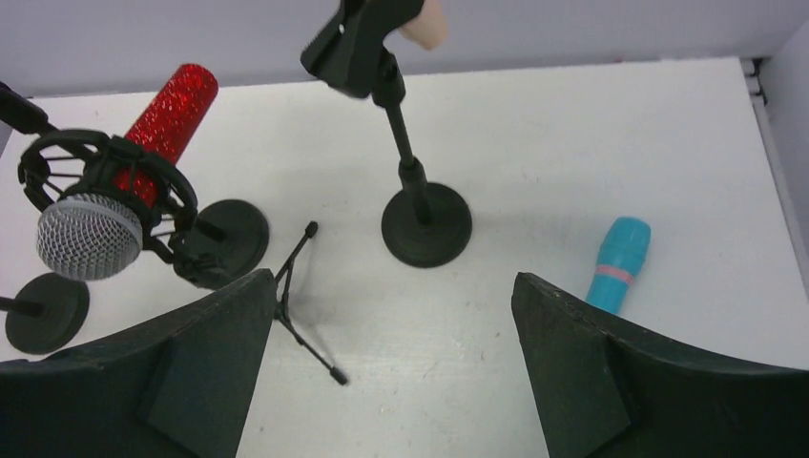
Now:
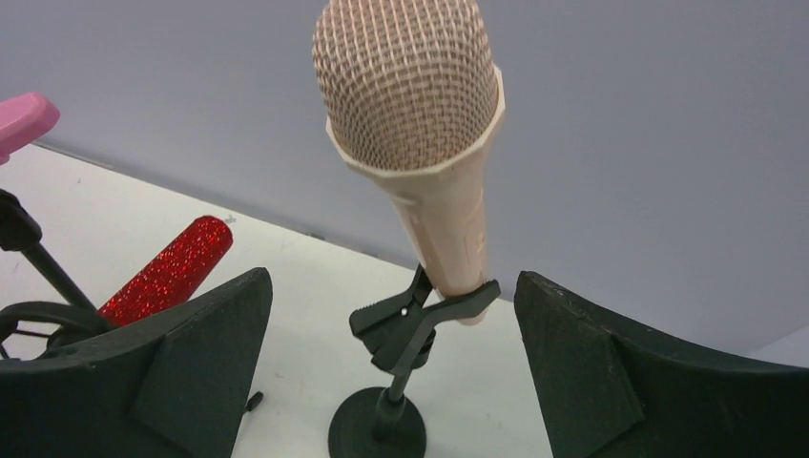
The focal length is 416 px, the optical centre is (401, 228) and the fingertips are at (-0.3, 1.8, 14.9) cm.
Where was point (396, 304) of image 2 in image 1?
[334, 26]
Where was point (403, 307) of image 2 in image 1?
[339, 24]
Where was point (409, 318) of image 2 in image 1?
[348, 32]
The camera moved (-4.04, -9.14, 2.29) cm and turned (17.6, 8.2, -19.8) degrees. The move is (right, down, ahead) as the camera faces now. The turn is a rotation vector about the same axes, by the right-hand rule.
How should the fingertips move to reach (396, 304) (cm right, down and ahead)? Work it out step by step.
Same point in image 1: (334, 26)
Lens distortion: small
With the camera's turn undone = (334, 26) rotated by (-17.6, -8.2, 19.8) degrees = (329, 143)
Shift in y = 143 − 304 = -161 px
Pixels from centre = 143 − 228 = -85 px
Depth = (focal length × move down − pixels from centre × move ahead) ÷ shift = (416 × (-9.14) − (-85) × 2.29) ÷ (-161) = (-3802.24 − (-194.65)) ÷ (-161) = -3607.59 ÷ (-161) = 22.4 cm
Right of the camera = (x − centre x) × depth ÷ focal length = (396 − 401) × 22.4 ÷ 416 = -0.3 cm
Down from the camera = (y − centre y) × depth ÷ focal length = (304 − 228) × 22.4 ÷ 416 = 4.1 cm
Offset = (right, down, depth) − fingertips = (-0.3, 4.1, 22.4) − (-0.3, 1.8, 14.9) = (0.0, 2.3, 7.5) cm
Between the fingers? no
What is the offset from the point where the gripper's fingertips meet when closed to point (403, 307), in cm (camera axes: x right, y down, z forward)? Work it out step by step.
Same point in image 1: (339, 24)
Lens distortion: small
With the camera's turn undone = (339, 24) rotated by (-17.6, -8.2, 19.8) degrees = (334, 144)
Shift in y = 144 − 307 = -163 px
Pixels from centre = 144 − 228 = -84 px
Depth = (focal length × move down − pixels from centre × move ahead) ÷ shift = (416 × (-9.14) − (-84) × 2.29) ÷ (-163) = (-3802.24 − (-192.36)) ÷ (-163) = -3609.88 ÷ (-163) = 22.1 cm
Right of the camera = (x − centre x) × depth ÷ focal length = (403 − 401) × 22.1 ÷ 416 = 0.1 cm
Down from the camera = (y − centre y) × depth ÷ focal length = (307 − 228) × 22.1 ÷ 416 = 4.2 cm
Offset = (right, down, depth) − fingertips = (0.1, 4.2, 22.1) − (-0.3, 1.8, 14.9) = (0.4, 2.4, 7.2) cm
Between the fingers? no
